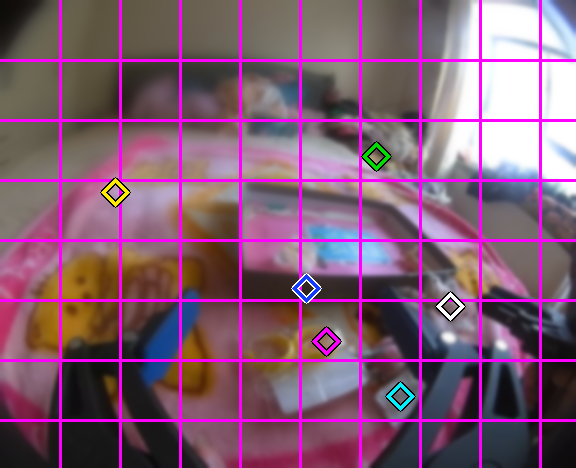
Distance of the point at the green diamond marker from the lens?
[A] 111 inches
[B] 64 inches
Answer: [B]
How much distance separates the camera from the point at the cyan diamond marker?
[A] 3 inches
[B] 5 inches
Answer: [B]
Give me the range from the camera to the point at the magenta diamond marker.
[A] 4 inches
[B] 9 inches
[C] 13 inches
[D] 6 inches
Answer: [D]
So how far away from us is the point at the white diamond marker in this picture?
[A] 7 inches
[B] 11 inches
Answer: [A]
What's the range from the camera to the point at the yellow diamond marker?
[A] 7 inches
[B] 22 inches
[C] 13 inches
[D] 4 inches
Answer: [C]
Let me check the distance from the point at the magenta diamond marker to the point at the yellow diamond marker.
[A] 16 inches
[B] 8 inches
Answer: [A]
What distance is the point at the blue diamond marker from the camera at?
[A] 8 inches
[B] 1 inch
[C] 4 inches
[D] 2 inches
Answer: [A]
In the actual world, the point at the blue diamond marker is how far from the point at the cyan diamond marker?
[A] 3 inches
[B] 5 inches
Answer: [B]
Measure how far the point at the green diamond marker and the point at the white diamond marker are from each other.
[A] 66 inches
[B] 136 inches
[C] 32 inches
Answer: [A]
